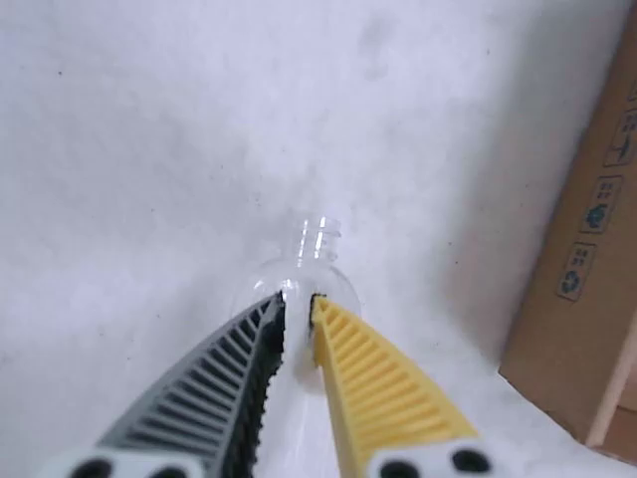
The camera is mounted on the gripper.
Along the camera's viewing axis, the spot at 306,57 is 15.1 cm out.
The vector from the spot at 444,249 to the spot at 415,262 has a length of 1.1 cm.
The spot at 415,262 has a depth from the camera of 16.0 cm.
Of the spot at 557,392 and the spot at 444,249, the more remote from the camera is the spot at 444,249.
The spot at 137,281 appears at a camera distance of 15.3 cm.
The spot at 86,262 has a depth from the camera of 15.2 cm.
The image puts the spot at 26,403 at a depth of 15.4 cm.
